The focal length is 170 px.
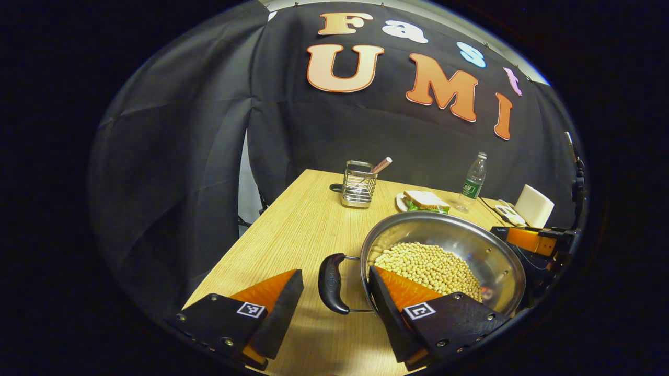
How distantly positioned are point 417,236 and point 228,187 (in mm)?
684

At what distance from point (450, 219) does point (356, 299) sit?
21.3cm

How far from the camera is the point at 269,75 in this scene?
1.769 feet

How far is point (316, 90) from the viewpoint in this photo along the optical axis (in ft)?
1.884

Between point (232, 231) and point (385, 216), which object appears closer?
point (385, 216)

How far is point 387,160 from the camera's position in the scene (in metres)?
0.319

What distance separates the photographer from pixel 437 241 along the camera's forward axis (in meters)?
0.242

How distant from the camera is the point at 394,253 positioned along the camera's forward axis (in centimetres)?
21.8

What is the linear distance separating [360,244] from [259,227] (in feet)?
0.566

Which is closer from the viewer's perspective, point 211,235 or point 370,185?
point 370,185

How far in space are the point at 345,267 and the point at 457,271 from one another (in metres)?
0.178

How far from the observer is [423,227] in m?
0.246

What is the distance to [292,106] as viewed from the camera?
0.626 m

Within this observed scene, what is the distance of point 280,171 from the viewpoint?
0.776 metres

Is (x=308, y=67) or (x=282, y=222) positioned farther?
(x=308, y=67)

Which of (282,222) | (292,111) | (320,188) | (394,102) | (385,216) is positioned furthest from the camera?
(292,111)

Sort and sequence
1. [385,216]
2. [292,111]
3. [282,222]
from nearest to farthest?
[282,222] < [385,216] < [292,111]

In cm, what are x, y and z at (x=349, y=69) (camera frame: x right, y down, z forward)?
(5.9, -56.0, 50.3)

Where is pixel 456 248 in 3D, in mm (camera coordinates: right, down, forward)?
(214, 116, 222)

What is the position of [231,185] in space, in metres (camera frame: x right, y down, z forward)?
(-0.436, -0.028, 0.608)

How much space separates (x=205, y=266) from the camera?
488 millimetres

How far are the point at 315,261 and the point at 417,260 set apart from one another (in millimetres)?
150

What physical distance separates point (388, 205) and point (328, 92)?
547mm
